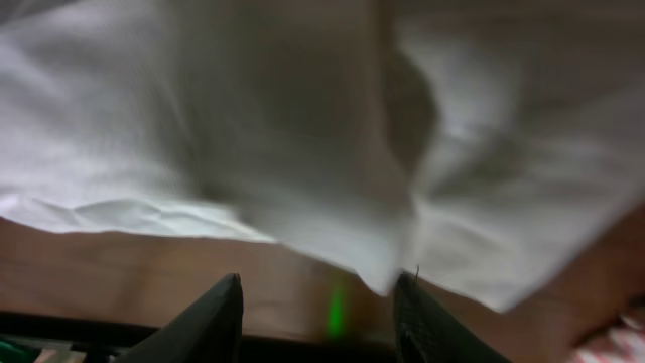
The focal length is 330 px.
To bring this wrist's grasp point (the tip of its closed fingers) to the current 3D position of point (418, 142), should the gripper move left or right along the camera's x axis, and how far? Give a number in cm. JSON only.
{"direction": "right", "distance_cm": 3.2}

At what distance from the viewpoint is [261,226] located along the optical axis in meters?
0.134

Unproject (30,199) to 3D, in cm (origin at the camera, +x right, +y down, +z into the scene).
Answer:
(-12.3, 0.8, 13.8)

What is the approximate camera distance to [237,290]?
0.087 metres

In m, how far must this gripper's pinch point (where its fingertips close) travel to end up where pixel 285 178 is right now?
0.044

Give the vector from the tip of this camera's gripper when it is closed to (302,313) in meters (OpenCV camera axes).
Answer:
(-0.012, 0.063, 0.144)

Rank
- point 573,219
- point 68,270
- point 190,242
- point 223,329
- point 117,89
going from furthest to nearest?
point 68,270, point 190,242, point 573,219, point 117,89, point 223,329

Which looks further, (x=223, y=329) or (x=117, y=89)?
(x=117, y=89)

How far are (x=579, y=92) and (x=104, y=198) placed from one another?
0.168 meters

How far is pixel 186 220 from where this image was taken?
14.1 centimetres

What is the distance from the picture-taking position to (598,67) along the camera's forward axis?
8.1 cm

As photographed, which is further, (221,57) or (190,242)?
(190,242)

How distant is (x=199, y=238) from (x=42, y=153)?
77mm

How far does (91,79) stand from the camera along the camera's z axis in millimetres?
99

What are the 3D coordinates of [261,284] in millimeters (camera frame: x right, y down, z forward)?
(-37, 67, 207)

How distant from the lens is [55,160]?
12.3 centimetres

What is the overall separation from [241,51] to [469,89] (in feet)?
0.204

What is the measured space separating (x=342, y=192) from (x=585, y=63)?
3.04 inches

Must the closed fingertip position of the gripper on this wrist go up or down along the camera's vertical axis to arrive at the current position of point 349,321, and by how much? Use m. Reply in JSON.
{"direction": "down", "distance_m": 0.070}

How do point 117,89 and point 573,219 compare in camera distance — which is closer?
point 117,89

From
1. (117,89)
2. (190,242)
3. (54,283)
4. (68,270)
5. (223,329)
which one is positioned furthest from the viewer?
(54,283)

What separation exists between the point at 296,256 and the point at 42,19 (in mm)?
135

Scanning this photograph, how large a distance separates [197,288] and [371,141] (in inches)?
7.14

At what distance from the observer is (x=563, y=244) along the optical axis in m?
0.139

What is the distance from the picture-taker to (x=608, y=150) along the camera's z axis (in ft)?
0.326

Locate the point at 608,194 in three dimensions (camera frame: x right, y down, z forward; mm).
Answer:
(101, 5, 114)

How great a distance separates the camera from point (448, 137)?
0.101m
